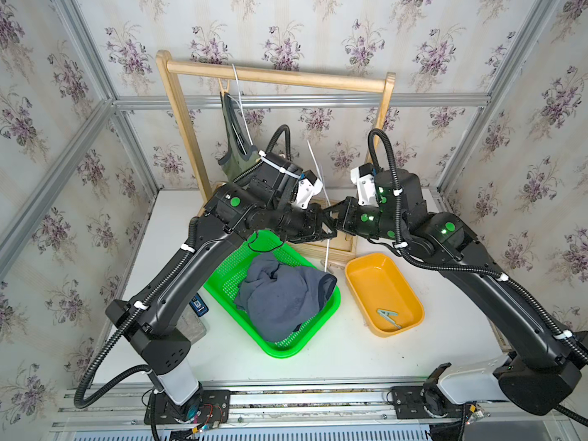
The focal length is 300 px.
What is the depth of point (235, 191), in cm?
46.5
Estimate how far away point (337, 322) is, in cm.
88.7
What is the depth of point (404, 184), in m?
0.465
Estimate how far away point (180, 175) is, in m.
1.219
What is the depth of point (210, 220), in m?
0.455
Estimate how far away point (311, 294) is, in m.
0.825
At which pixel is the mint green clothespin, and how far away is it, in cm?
(386, 314), 88.5 cm
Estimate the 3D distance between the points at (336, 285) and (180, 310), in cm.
50.6
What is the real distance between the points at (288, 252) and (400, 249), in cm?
50.2
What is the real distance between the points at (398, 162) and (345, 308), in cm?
62.6
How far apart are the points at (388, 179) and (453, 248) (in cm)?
14.1
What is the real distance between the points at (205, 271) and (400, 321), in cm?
66.1
